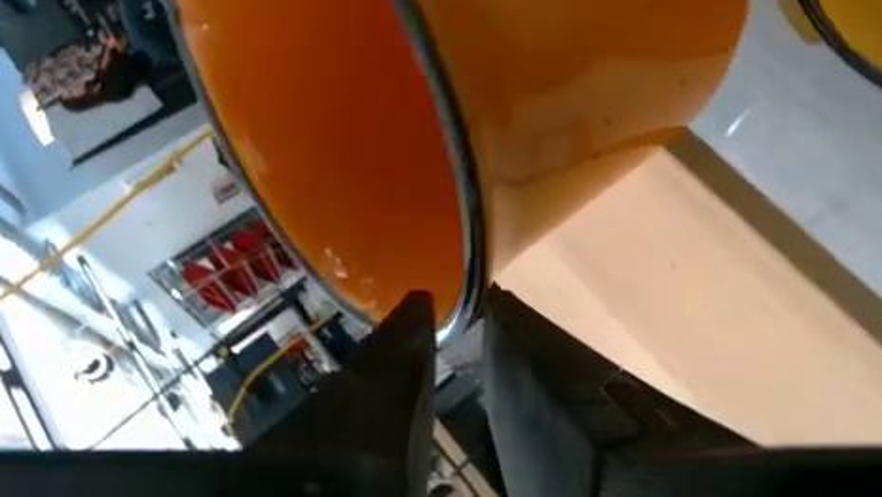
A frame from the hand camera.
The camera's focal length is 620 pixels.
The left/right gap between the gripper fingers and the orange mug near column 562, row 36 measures 13 mm right.
